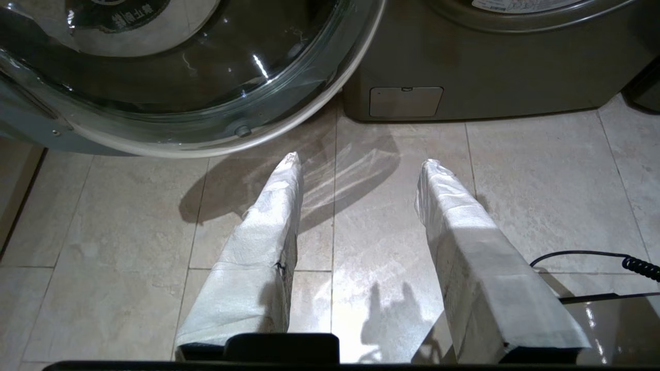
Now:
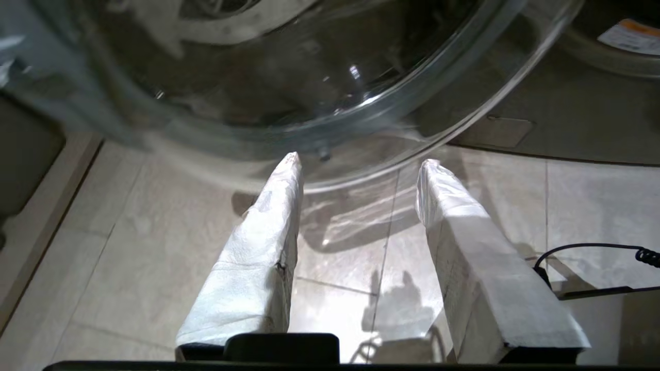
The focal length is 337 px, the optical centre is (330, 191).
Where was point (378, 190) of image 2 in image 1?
[318, 175]
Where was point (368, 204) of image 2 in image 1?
[311, 189]
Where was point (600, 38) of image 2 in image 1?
[473, 3]
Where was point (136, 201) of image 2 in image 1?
[80, 227]
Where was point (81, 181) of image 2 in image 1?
[16, 217]
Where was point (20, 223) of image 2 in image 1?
out of view
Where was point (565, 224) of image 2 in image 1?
[489, 177]
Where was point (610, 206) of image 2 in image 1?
[524, 154]
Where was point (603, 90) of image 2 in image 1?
[489, 49]
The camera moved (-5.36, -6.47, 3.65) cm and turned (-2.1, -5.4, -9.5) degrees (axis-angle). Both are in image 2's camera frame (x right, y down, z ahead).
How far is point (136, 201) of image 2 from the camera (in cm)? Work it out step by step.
Same point in image 1: (80, 227)
Lens distortion: small
Corrected for the turn = (80, 227) rotated by (2.1, 5.4, 9.5) degrees = (125, 176)
Disparity in y = 176 - 201 = -25 px
Pixels from centre = 176 - 191 = -15 px
Depth = (focal length * move down - pixels from centre * move ahead) / disparity = (337 * (-6.47) - (-15) * 3.65) / (-25) = (-2180.39 - (-54.75)) / (-25) = -2125.64 / (-25) = 85.0 cm
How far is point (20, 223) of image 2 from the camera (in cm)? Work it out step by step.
Same point in image 1: out of view, so can't triangulate
Depth ≈ 82.8 cm
